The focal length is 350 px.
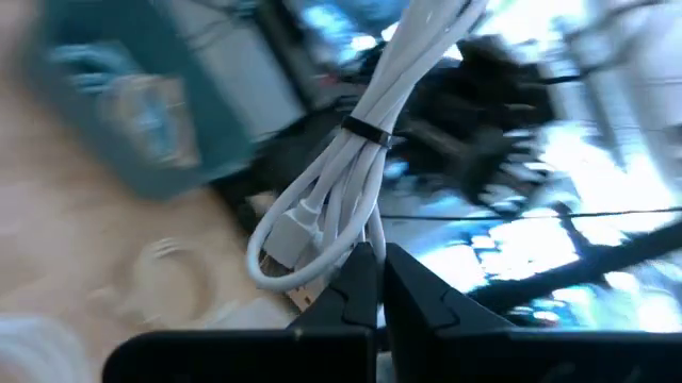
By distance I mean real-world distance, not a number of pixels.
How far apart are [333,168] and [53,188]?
1.345 feet

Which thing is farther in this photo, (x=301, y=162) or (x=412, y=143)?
(x=301, y=162)

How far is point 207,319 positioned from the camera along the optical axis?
1.483 ft

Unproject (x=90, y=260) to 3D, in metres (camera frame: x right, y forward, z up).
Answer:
(-0.274, 0.368, -0.070)

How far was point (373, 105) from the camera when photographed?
4.03 inches

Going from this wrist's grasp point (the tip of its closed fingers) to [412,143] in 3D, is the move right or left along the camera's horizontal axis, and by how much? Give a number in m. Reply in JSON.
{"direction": "right", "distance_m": 0.049}

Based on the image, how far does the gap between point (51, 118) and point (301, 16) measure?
2.064 feet

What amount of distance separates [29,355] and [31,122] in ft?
0.82

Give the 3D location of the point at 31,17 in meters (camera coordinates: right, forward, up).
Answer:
(-0.398, 0.436, 0.227)

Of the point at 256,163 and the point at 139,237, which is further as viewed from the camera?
the point at 256,163

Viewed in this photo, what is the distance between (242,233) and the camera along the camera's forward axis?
0.61 m

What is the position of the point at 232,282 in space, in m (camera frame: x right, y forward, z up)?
(-0.173, 0.537, -0.136)

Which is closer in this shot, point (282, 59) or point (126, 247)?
point (126, 247)

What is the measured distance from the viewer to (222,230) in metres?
0.57

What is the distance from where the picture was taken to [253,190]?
0.60 m

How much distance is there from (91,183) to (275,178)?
0.829 feet

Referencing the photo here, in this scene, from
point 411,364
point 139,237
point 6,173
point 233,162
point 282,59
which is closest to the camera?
point 411,364

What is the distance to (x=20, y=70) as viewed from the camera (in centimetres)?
38.8

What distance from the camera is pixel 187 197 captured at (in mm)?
535

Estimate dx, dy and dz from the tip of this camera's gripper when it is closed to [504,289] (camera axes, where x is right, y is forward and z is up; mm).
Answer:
(240, 424, -129)

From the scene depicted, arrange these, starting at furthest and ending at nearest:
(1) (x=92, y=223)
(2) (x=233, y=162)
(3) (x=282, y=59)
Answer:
(3) (x=282, y=59)
(2) (x=233, y=162)
(1) (x=92, y=223)

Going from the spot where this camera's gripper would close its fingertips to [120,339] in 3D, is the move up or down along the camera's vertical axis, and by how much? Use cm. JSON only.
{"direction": "down", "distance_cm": 13.4}

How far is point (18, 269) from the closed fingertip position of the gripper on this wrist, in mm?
372

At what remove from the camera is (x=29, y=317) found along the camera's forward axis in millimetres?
304

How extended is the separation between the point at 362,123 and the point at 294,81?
0.79 meters

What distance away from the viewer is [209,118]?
0.55m

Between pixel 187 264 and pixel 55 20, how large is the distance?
0.34m
